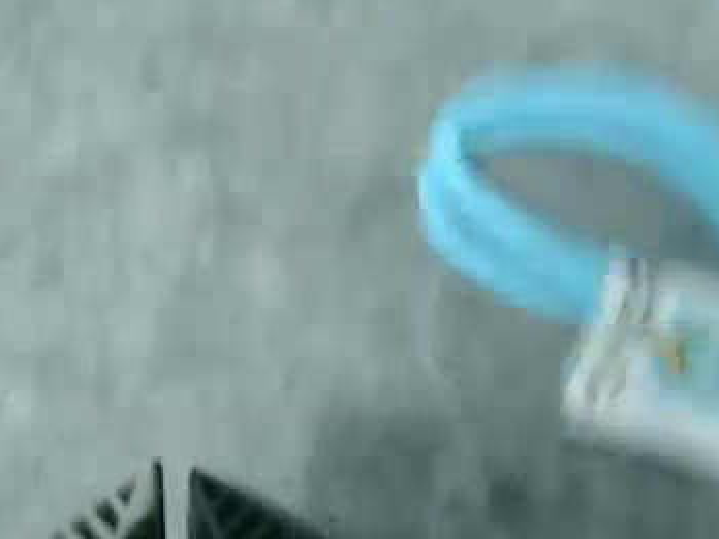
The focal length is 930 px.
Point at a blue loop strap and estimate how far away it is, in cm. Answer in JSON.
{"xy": [600, 112], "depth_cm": 17.8}
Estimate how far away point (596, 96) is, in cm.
17.9
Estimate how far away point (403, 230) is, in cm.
18.8
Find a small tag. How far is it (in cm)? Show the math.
Pixel: (678, 366)
Edges: (650, 454), (707, 271)
Size in pixels = √((707 − 650)² + (454 − 271)²) = 192 px
Actual size ≈ 3.5 cm
Distance = focal length × actual size ÷ size in pixels = 930 × 3.5 ÷ 192 = 17.0 cm
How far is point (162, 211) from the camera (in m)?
0.208
